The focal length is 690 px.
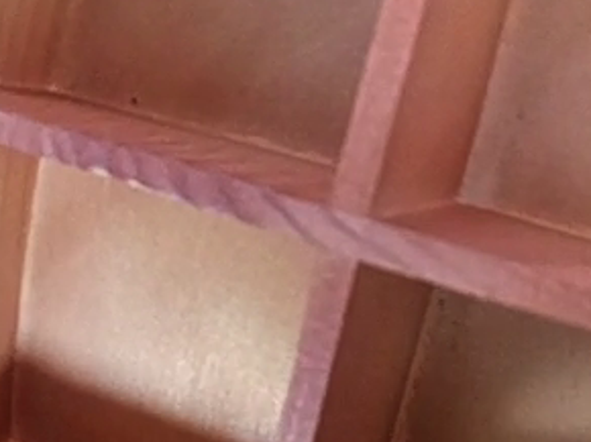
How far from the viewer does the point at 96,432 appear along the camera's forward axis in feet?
0.47

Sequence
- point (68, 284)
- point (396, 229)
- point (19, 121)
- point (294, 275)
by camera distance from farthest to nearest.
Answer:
1. point (68, 284)
2. point (294, 275)
3. point (19, 121)
4. point (396, 229)

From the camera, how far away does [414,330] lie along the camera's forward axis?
107 millimetres

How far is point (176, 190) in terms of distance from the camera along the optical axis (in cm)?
8.1

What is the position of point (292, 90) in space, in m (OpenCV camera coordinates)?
(-0.001, -0.023, 0.119)

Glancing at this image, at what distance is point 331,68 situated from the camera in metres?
0.12

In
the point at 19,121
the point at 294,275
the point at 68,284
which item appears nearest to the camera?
the point at 19,121

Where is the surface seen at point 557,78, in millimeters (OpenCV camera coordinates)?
(40, -23, 101)

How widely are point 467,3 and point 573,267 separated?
0.120 feet

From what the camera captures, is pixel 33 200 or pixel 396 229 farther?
pixel 33 200

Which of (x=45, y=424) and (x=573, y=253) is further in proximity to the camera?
(x=45, y=424)

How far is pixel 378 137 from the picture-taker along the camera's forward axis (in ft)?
0.23

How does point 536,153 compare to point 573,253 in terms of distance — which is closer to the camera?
point 573,253

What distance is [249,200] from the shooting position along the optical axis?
7.6 centimetres

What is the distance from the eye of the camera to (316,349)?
0.07m

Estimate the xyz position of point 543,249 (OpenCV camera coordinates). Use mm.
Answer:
(29, 3, 77)

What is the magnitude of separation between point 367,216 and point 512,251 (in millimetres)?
16

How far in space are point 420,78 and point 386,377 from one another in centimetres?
4.5

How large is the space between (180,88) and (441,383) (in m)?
0.07

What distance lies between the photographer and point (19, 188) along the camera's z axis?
14.0cm

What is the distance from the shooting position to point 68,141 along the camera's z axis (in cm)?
8.9

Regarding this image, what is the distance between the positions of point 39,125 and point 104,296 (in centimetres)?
5.5

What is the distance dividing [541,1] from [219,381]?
3.49 inches
